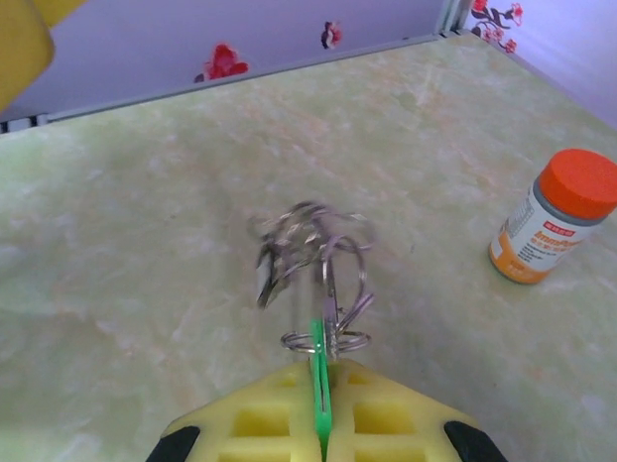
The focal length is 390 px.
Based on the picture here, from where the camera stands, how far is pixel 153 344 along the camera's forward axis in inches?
11.09

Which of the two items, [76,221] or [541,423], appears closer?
[541,423]

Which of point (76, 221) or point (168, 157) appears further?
point (168, 157)

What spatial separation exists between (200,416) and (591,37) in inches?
25.21

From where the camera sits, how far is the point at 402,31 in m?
0.660

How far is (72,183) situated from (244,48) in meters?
0.318

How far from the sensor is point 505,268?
32.1cm

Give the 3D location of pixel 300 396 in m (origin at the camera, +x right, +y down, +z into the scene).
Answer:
(-0.002, 0.032, 0.074)

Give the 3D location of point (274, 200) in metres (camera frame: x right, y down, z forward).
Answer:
(-0.033, -0.029, 0.372)

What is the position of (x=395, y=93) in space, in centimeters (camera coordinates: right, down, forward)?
(11.2, -17.7, 49.4)

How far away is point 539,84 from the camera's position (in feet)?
1.731

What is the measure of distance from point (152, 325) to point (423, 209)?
26.1cm

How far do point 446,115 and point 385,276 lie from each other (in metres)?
0.255

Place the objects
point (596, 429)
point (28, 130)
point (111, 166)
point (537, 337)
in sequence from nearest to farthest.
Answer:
point (596, 429) < point (537, 337) < point (111, 166) < point (28, 130)

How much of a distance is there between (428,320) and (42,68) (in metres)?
0.294

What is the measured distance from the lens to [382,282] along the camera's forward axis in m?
0.323

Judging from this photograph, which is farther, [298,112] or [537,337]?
[298,112]

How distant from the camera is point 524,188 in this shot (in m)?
0.399

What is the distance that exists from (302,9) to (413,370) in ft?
1.677

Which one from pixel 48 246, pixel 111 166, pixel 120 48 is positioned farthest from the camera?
pixel 120 48

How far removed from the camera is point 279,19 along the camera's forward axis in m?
0.551

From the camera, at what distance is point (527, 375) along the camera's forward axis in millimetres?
280

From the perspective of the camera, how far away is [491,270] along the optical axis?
0.335 meters
